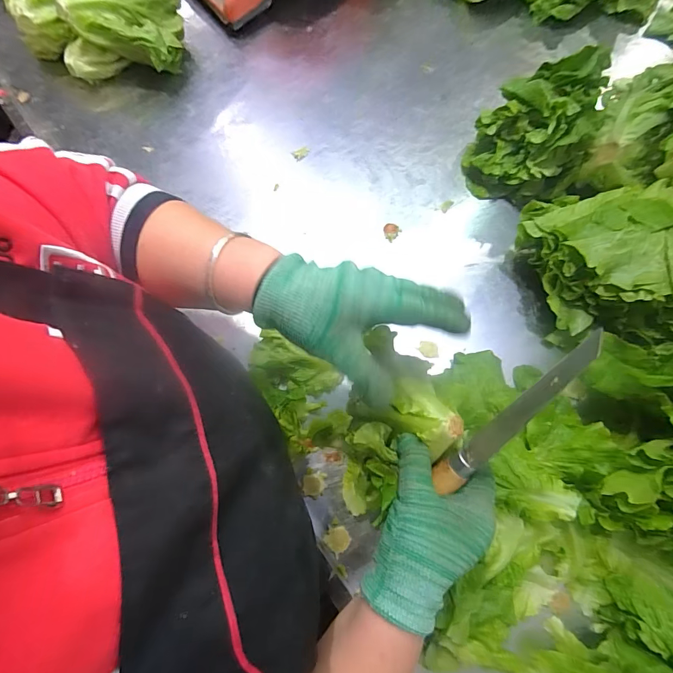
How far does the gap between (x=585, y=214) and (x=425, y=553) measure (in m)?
0.391

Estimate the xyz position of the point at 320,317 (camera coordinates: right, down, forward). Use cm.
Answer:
(-1.0, -1.2, 25.6)

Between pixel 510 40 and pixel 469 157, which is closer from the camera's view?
pixel 469 157

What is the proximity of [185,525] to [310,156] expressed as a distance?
0.521 meters

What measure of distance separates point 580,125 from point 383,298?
1.273ft

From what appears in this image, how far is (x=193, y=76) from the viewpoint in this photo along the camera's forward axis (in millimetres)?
643

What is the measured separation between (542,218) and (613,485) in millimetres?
281

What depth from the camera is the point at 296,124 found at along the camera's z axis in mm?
599

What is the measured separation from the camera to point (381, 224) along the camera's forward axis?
0.526m

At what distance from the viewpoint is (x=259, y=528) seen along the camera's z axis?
22.4 centimetres

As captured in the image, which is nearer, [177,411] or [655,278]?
[177,411]

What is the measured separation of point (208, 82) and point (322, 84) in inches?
7.03

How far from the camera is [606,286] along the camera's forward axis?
395mm

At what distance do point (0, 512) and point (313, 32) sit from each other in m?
0.770

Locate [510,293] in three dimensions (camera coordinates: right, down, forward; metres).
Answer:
(0.219, -0.052, 0.484)

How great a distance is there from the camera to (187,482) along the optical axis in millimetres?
204

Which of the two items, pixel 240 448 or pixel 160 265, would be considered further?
pixel 160 265

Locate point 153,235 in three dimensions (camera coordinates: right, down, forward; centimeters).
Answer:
(-13.2, -7.2, 29.1)

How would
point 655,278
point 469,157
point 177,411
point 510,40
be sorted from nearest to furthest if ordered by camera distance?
point 177,411, point 655,278, point 469,157, point 510,40

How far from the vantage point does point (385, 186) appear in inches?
21.68

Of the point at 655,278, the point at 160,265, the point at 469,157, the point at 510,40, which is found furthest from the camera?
the point at 510,40

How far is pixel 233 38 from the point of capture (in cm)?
66.9

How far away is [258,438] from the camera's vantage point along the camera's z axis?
10.22 inches
